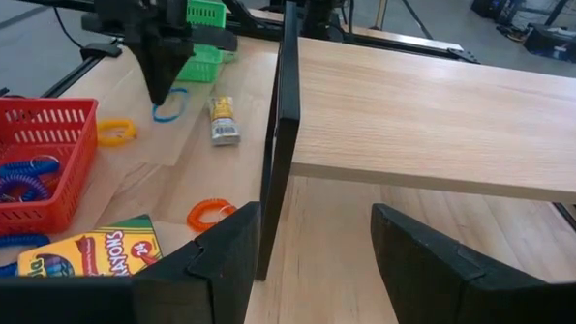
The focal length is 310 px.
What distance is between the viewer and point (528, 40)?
3295 mm

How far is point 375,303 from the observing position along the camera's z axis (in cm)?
28.2

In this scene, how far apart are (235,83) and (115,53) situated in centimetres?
21.6

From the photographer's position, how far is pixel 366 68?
0.966 feet

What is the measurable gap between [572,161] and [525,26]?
14.205 feet

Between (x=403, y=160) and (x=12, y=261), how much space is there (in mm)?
327

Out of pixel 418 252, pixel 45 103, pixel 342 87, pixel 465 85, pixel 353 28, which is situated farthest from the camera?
pixel 353 28

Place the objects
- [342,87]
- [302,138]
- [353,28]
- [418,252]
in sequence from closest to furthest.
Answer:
1. [418,252]
2. [302,138]
3. [342,87]
4. [353,28]

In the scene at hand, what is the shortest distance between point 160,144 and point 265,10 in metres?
0.555

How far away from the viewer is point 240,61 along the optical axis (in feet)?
1.935

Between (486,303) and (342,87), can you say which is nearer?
(486,303)

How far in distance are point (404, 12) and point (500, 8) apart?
1171 millimetres

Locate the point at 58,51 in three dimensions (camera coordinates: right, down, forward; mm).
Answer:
(-1572, -757, 2148)

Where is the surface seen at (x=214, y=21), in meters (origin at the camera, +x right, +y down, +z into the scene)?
(-0.135, -0.258, 0.575)

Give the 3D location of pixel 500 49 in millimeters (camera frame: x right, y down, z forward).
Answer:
(2237, -1184, 3238)

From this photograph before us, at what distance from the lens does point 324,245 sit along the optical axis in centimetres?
32.1

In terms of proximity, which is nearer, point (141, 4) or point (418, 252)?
point (418, 252)

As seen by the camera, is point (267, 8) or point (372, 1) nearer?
point (267, 8)

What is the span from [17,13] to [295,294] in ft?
10.943

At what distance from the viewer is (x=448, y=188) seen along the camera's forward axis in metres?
0.197

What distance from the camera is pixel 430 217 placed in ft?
1.203

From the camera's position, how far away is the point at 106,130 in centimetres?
40.2

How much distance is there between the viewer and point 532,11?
3.428m
